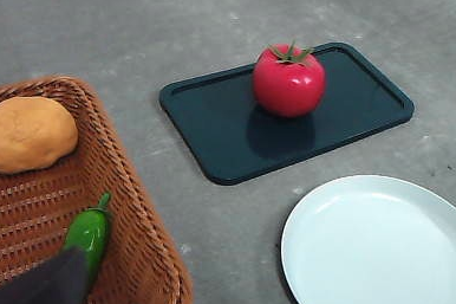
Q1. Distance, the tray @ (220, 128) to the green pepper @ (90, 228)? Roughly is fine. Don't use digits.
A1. Nineteen centimetres

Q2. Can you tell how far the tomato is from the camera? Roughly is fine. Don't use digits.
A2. Fifty-six centimetres

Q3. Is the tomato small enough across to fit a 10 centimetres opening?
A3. Yes

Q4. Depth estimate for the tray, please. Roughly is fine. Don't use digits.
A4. Fifty-eight centimetres

